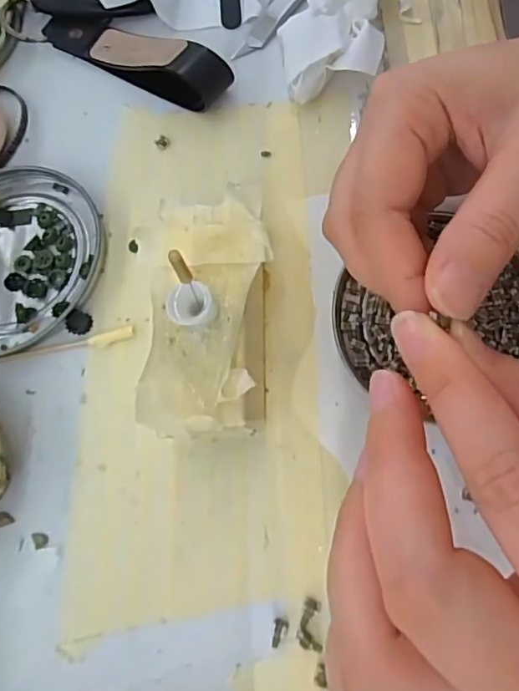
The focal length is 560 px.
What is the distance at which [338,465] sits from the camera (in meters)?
0.223

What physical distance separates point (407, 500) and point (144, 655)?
0.459 feet

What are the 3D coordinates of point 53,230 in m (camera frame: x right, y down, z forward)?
(-0.087, -0.054, 0.260)

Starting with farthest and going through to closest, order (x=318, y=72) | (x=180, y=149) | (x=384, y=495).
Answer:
(x=180, y=149), (x=318, y=72), (x=384, y=495)

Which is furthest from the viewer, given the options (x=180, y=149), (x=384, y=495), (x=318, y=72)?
(x=180, y=149)

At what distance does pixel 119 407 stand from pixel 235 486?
0.054 m

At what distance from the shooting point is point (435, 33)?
0.229 m

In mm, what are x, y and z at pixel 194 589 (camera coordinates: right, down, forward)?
(-17, 75, 235)

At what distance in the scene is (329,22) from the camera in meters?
0.222

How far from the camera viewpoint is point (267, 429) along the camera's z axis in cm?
23.4

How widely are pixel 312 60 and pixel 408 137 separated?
0.101m

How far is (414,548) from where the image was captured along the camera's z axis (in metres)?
0.126

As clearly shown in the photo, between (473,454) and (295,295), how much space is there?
0.120 metres

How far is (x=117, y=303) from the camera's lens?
0.828ft

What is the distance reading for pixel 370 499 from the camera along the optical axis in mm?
137

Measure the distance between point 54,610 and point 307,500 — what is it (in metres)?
0.091

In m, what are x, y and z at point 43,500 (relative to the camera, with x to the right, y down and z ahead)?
(-0.073, 0.047, 0.250)

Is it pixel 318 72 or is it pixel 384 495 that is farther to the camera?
pixel 318 72

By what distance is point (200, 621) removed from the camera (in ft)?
0.769

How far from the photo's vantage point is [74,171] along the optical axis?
262mm

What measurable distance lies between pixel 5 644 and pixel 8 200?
16.2 cm

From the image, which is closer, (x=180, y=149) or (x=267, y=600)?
(x=267, y=600)

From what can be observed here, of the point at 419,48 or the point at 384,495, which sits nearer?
the point at 384,495
